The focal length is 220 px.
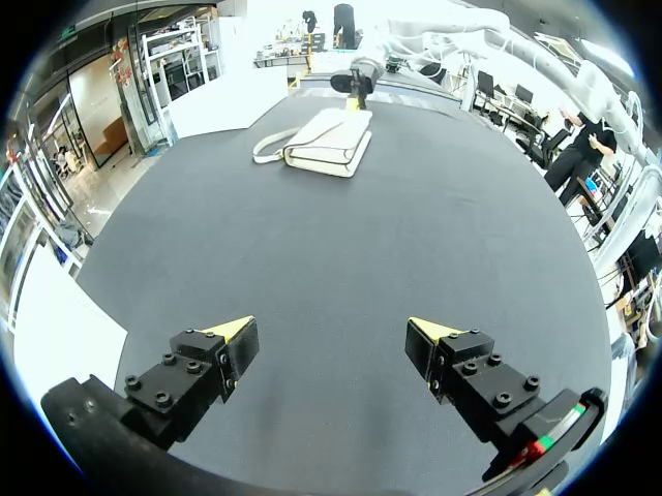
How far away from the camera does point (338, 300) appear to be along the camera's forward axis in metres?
0.25

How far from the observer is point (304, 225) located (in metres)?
0.32

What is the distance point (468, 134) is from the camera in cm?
59.3

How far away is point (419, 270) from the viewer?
27.5 cm

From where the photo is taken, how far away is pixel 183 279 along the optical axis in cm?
26.3

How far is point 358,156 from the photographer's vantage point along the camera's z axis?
40.4cm

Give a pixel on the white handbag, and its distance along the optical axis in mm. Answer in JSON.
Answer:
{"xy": [329, 143], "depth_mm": 376}

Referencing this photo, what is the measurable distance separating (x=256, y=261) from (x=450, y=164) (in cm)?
47.3

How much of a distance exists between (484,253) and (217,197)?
0.48 m

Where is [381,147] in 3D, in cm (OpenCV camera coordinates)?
(12.1, -23.7, 47.5)

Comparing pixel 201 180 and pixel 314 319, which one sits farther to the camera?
pixel 201 180

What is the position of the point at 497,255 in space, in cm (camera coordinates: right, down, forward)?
(27.7, 1.5, 28.7)

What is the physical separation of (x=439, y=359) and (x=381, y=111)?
2.620ft

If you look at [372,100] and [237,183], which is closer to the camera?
[237,183]

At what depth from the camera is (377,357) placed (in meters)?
0.21

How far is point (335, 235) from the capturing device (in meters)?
0.31

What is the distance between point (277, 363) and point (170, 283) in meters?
0.20

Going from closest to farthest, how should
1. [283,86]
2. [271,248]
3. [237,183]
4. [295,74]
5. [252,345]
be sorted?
[252,345]
[271,248]
[237,183]
[283,86]
[295,74]
